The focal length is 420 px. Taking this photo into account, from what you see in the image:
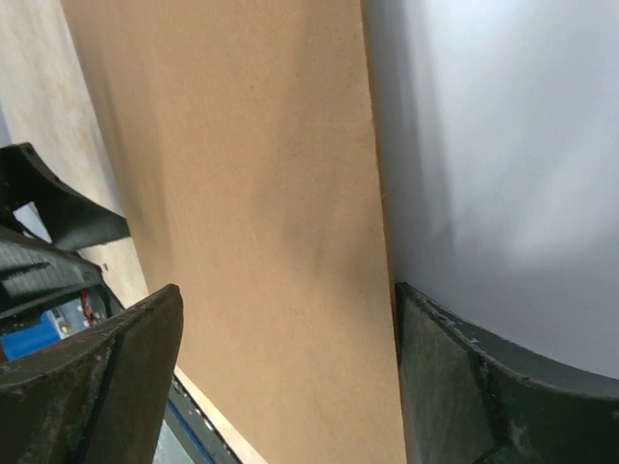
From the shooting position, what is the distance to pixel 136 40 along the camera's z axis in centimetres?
24.2

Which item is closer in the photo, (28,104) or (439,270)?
(439,270)

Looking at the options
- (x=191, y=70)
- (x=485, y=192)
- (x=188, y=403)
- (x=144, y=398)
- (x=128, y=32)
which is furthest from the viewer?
(x=188, y=403)

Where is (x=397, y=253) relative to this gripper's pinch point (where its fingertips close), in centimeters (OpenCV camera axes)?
(4.2, -1.3, 1.5)

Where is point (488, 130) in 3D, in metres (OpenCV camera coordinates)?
(0.052, -0.029, 0.123)

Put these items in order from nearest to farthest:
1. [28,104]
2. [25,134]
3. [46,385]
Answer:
[46,385] < [28,104] < [25,134]

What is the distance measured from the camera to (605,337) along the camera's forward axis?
119mm

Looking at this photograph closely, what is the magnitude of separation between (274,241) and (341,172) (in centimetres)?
6.3

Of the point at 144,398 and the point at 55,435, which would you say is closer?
the point at 55,435

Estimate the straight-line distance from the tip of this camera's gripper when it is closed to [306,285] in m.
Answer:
0.05

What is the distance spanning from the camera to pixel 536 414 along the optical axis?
6.3 cm

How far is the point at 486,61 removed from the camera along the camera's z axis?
0.383 feet

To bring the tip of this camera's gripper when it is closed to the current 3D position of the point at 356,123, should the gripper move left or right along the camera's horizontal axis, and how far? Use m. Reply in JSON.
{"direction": "right", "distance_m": 0.024}

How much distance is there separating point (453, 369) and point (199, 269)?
0.22 m

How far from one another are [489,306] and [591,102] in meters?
0.07

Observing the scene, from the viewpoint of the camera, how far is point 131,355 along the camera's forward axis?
0.10 metres

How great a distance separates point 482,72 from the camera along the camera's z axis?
11.8 cm

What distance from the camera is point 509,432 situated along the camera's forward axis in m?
0.07

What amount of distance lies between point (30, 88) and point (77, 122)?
144 mm

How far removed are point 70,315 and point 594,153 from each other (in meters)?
0.88

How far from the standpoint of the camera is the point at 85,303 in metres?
0.59

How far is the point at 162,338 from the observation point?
0.12 m

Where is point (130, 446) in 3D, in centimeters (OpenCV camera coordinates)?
(-4.4, 5.2, 9.9)

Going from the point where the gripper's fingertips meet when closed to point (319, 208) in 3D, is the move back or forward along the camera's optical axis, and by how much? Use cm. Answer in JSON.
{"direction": "forward", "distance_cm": 2.1}

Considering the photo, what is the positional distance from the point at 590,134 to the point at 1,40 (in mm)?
623

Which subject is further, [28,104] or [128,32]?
[28,104]

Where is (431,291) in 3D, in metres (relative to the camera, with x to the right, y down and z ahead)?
(0.046, 0.022, 0.158)
